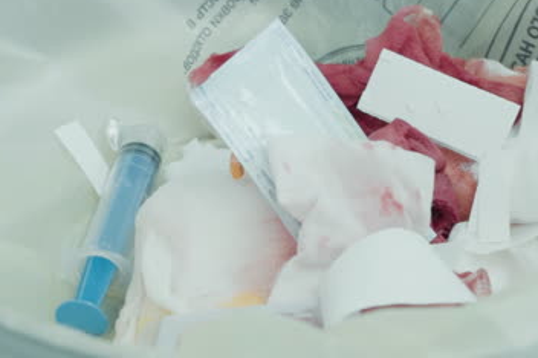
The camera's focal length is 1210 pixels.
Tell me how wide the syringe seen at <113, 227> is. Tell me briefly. The breadth of the syringe seen at <113, 227> is about 2.1 cm.
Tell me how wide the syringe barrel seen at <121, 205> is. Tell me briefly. The breadth of the syringe barrel seen at <121, 205> is about 1.9 cm.
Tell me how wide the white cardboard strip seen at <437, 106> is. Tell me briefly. The breadth of the white cardboard strip seen at <437, 106> is about 3.0 cm.
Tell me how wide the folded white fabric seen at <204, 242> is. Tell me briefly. The breadth of the folded white fabric seen at <204, 242> is about 8.8 cm.
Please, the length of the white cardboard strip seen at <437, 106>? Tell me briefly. The longest visible dimension of the white cardboard strip seen at <437, 106> is 7.3 cm.
